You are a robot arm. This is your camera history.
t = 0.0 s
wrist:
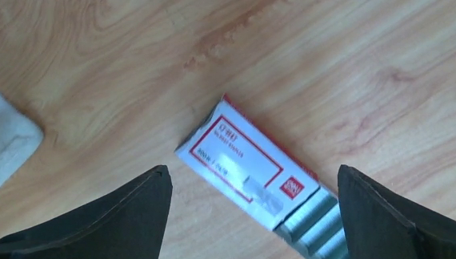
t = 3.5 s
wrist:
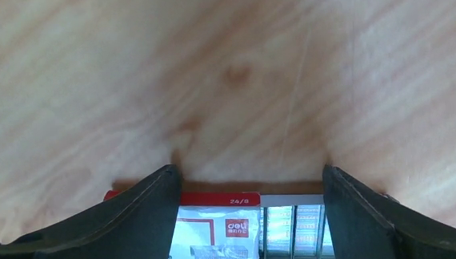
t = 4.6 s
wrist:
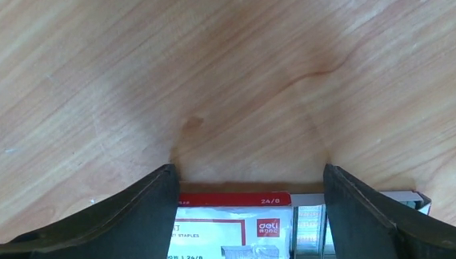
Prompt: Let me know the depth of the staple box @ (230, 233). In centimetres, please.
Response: 15.1

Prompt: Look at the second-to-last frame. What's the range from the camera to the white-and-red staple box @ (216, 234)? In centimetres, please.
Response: 15.3

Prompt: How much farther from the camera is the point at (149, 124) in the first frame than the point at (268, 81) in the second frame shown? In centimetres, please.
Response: 5.5

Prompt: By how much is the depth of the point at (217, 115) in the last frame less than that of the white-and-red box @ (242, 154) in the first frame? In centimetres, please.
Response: 3.7

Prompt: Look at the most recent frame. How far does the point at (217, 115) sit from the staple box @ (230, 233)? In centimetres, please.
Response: 5.2

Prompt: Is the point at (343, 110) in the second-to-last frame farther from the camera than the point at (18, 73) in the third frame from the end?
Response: No

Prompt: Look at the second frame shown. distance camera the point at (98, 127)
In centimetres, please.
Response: 14.8

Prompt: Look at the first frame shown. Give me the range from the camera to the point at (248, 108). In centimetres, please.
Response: 18.1

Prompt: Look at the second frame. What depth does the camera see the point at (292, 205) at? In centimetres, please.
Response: 14.9

